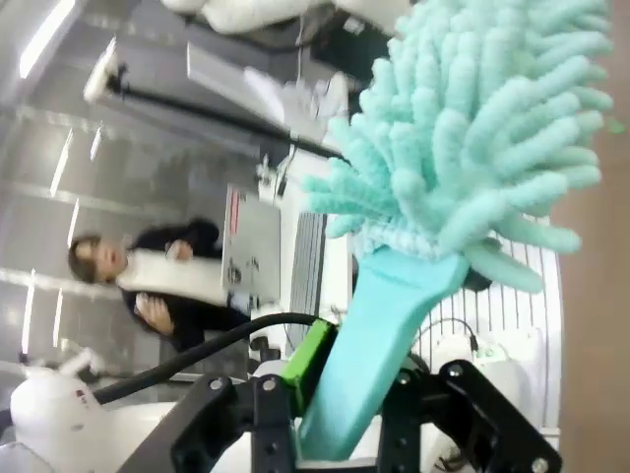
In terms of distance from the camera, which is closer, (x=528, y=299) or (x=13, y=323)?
(x=528, y=299)

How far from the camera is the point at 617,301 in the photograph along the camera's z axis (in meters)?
0.302

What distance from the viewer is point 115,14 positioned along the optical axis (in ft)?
8.097

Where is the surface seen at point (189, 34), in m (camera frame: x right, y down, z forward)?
(-1.225, -2.043, 2.894)

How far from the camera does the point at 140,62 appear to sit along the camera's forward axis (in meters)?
2.540

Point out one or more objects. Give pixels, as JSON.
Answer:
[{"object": "duster", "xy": [463, 129]}]

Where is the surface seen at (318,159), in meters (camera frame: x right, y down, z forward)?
(0.010, -0.254, 1.034)

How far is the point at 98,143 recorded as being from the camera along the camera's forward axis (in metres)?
2.191

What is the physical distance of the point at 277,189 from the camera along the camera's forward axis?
49.06 inches

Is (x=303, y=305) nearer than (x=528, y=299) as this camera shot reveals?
No

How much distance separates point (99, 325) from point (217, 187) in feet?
4.424

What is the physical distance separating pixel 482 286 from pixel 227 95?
658mm

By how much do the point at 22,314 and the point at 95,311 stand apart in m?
0.530

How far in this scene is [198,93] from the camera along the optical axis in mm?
2802

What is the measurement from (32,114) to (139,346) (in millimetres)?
1896

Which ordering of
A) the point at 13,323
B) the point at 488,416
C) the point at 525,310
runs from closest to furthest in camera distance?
the point at 488,416 → the point at 525,310 → the point at 13,323

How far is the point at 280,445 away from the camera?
0.077 m

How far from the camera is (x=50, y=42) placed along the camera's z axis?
203.4 centimetres
